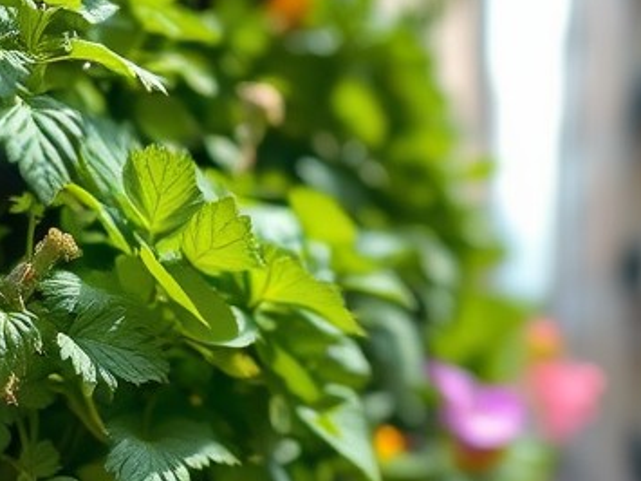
From the camera, how far is the green leaf at 161,463?
57.6 centimeters
Give me the range from the camera to the spot at pixel 22,42.
56.4 centimeters
The spot at pixel 334,414 is further than the spot at pixel 154,286 by how much?
9.5 centimeters
Find the depth of the spot at pixel 118,348.
57.1 centimeters
